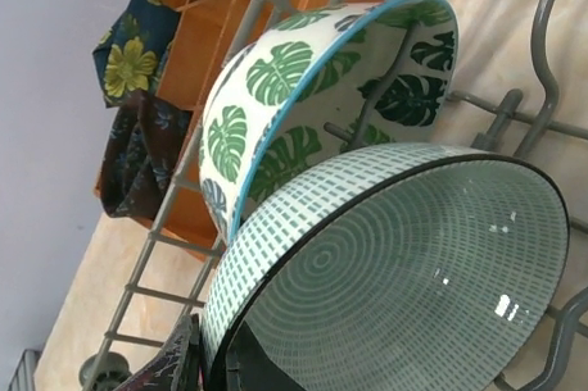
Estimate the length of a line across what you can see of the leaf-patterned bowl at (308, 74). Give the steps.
True size ~ 10.4 cm
Edge pixels: (199, 161), (456, 26)
Size in the image = sqrt((456 - 199)**2 + (161 - 26)**2) = 290 px
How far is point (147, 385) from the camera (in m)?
0.094
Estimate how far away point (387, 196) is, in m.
0.142
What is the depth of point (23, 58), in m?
0.545
